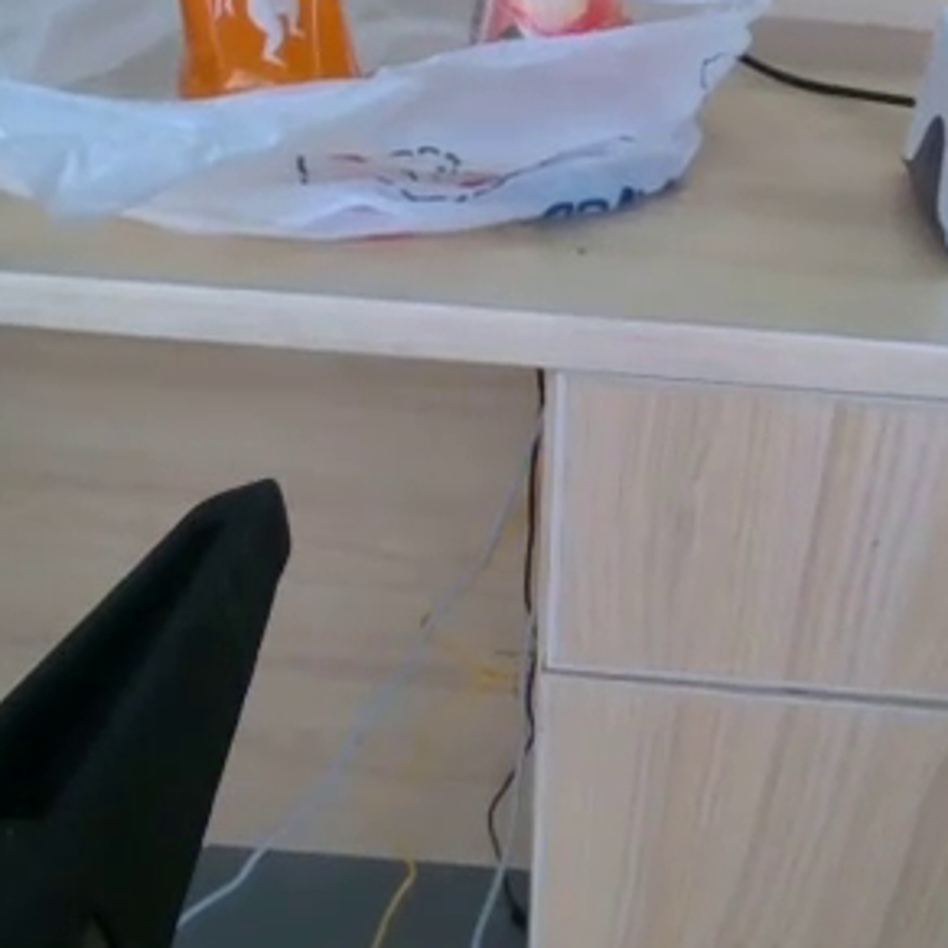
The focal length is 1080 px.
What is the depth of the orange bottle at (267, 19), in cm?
37.1
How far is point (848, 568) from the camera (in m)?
0.378
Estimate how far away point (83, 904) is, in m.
0.081
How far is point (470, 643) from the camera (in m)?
1.003
